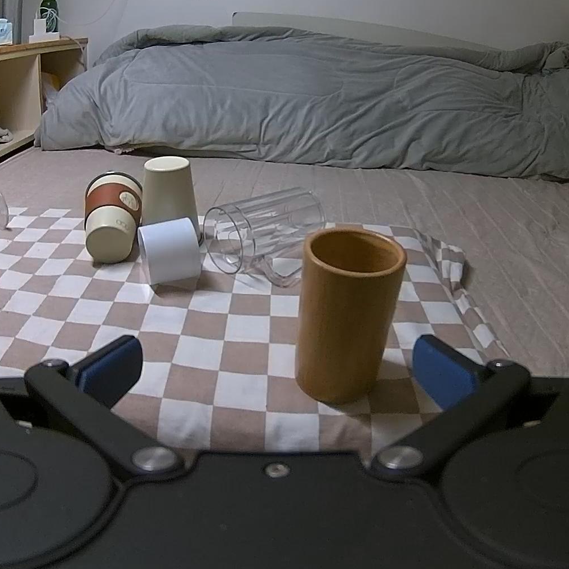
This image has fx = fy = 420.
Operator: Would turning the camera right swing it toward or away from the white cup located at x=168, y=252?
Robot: Away from
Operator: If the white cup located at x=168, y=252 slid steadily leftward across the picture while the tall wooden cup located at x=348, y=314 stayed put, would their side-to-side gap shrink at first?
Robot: No
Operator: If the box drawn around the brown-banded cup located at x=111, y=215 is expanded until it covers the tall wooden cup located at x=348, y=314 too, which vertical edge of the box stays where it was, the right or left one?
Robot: Left
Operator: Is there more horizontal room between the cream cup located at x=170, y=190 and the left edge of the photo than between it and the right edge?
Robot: No
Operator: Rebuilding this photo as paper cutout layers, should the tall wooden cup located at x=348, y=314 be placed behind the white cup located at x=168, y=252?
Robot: No
